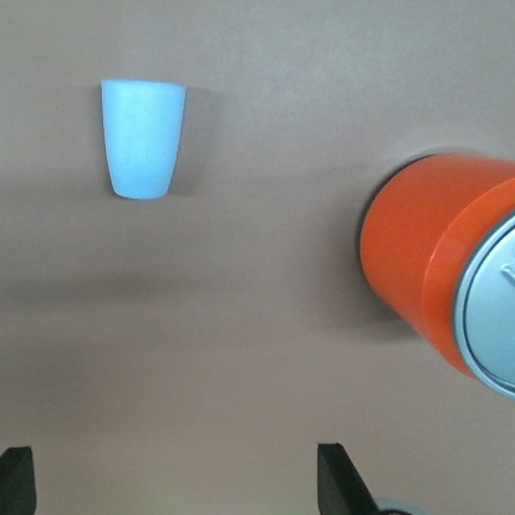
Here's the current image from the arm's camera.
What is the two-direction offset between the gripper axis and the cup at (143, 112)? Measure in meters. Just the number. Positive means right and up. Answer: -0.044, 0.175
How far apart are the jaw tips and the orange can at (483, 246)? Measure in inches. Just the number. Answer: 10.5
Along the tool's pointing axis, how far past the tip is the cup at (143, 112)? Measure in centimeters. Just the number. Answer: 28.9
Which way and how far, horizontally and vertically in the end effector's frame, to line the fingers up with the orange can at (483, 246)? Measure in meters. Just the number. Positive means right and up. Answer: 0.198, 0.061
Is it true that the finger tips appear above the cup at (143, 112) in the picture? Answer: no
